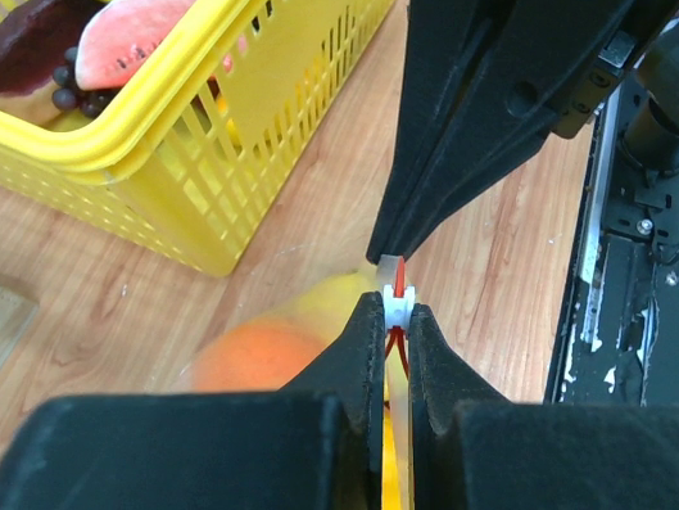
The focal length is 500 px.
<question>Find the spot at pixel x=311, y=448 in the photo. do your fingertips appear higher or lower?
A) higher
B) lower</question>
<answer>A) higher</answer>
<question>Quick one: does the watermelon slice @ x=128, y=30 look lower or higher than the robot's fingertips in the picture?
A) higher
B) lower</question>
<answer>A) higher</answer>
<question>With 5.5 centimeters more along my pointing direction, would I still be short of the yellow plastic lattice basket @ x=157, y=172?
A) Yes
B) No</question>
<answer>A) Yes</answer>
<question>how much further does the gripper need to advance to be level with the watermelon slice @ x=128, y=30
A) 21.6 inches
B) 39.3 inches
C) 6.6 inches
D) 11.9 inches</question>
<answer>D) 11.9 inches</answer>
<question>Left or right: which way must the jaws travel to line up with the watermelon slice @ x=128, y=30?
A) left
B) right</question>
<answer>A) left</answer>
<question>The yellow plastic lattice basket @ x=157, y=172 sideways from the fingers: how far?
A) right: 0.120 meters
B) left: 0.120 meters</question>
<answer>B) left: 0.120 meters</answer>
